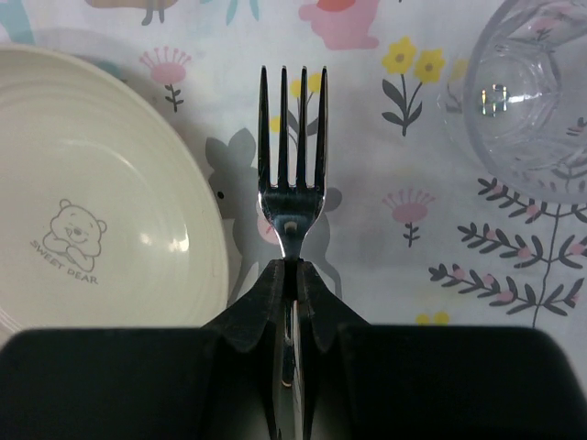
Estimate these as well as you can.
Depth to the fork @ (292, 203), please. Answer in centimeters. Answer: ~13.5 centimeters
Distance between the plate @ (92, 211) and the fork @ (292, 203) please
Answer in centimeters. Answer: ~12.5 centimeters
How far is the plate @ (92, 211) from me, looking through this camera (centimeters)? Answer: ~19.6 centimeters
